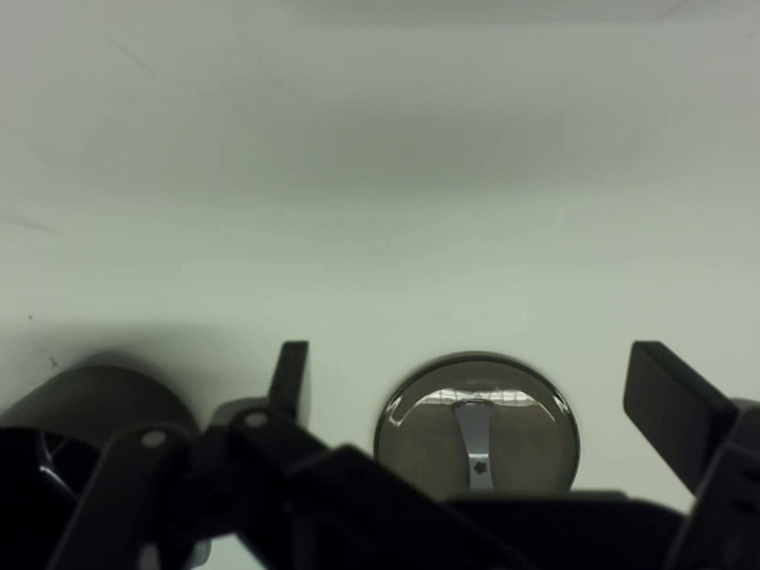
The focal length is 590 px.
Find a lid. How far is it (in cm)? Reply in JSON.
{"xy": [429, 444], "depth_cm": 33.1}
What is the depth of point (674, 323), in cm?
31.1
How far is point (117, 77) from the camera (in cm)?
30.0
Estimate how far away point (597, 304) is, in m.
0.31
